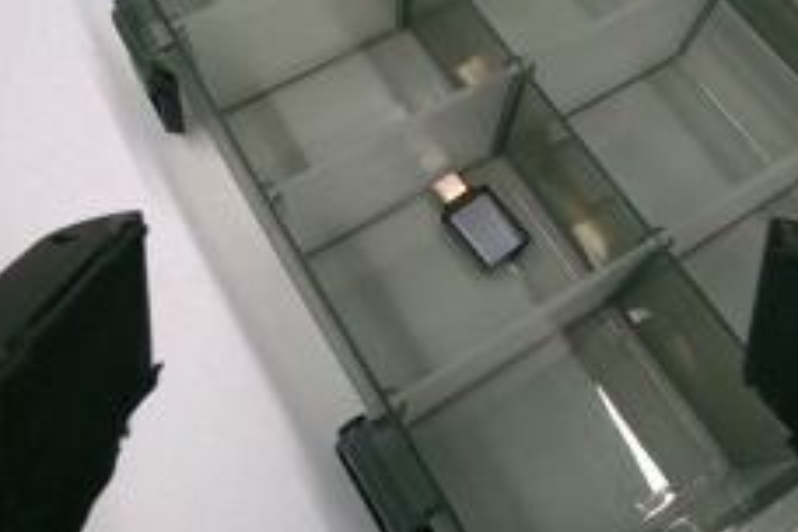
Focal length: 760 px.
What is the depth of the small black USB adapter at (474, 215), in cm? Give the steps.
Real size ≈ 2.6 cm
Edges: (441, 182), (512, 253)
Size in the image = √((512 - 441)² + (253 - 182)²) = 100 px
Distance = focal length · real size / size in the image = 760 · 2.6 / 100 = 19.8 cm
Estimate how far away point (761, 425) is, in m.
0.151
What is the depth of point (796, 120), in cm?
20.8
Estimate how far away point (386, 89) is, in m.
0.213
